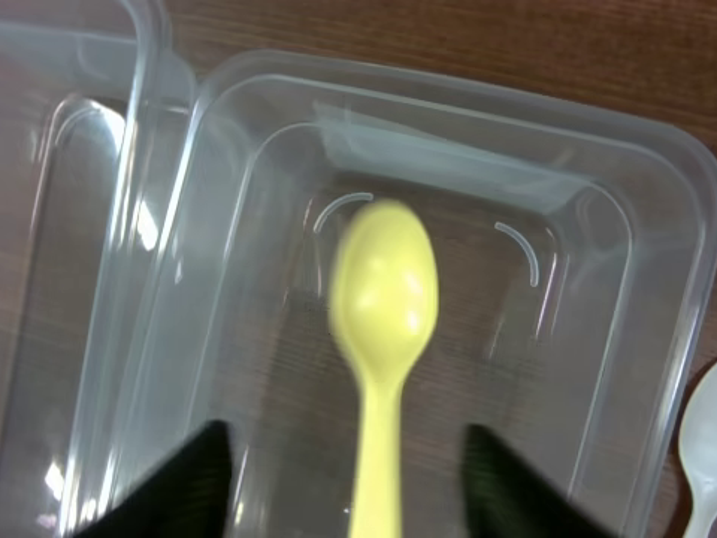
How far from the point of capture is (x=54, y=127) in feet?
0.792

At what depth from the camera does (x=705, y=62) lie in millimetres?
198

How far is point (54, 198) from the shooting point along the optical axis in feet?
0.791

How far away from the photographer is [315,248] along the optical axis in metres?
0.221

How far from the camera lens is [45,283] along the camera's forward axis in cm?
24.2

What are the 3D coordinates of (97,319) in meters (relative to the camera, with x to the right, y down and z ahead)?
(-0.130, 0.025, 0.238)

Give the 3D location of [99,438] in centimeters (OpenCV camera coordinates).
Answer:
(-12.9, 8.5, 23.7)

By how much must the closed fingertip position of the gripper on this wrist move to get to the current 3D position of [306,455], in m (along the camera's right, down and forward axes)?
(-0.021, 0.051, 0.127)

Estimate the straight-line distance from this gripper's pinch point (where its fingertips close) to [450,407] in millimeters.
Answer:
128

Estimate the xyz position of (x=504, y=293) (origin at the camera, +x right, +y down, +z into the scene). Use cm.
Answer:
(6.2, 1.1, 20.9)

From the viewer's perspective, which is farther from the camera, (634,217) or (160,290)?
(160,290)

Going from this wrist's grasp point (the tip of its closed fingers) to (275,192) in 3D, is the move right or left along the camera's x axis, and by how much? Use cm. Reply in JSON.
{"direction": "left", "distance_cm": 3.6}

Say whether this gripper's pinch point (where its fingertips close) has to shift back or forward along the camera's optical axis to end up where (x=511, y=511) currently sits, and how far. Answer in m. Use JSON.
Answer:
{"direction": "back", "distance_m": 0.029}

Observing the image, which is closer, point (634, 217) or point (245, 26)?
point (634, 217)

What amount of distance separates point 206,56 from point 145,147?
0.053 m

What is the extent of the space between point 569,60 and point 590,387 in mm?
138

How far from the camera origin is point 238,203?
227mm

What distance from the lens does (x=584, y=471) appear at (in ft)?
0.671

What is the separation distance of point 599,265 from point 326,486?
0.154 m

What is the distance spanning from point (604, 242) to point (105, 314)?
9.18 inches

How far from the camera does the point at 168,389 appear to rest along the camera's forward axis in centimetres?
23.2

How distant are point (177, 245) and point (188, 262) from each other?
0.010 metres

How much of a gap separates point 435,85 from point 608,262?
105 millimetres

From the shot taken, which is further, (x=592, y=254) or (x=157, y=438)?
(x=157, y=438)

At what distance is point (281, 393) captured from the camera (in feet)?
0.734
